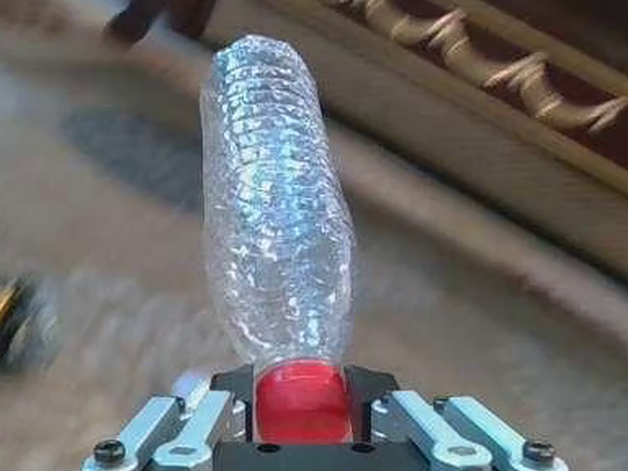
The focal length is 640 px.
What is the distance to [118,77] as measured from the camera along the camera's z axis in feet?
4.356

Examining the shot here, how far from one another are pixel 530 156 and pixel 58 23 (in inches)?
53.98

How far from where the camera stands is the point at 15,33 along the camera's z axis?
1244 mm

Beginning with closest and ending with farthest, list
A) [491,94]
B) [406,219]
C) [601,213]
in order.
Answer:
[491,94] < [406,219] < [601,213]

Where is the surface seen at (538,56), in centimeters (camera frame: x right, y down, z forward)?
(27.0, -21.6, 79.3)

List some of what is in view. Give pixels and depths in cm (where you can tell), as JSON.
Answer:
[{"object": "table", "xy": [538, 56], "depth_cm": 79.3}, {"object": "bottle", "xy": [277, 203]}]

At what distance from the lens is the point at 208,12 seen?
2085 millimetres

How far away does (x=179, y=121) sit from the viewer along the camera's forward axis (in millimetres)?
1257

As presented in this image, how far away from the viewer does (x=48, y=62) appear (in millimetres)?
1179

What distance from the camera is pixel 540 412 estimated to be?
2.897 feet

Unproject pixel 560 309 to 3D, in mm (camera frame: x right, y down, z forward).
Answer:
(529, 161, 1422)

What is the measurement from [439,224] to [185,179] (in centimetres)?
75.8

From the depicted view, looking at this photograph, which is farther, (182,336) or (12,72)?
(12,72)

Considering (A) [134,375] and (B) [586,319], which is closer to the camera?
(A) [134,375]

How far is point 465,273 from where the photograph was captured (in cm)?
129.4

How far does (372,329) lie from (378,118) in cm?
129.0

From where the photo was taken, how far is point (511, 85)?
31.95 inches

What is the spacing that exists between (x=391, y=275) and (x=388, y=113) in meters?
1.058
